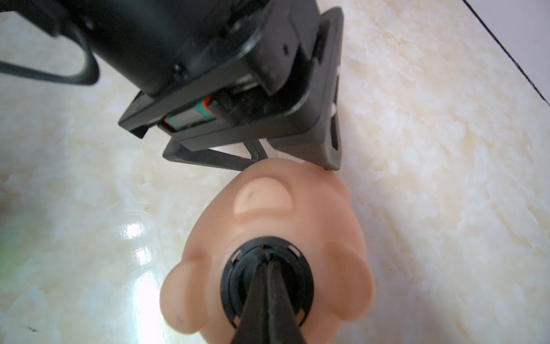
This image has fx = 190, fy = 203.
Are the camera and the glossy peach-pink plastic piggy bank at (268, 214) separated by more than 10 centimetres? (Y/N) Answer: N
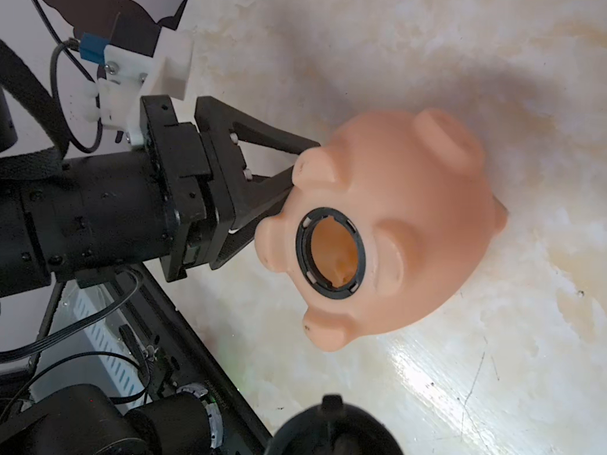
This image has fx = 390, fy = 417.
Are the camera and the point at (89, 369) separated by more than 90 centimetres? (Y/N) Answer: N
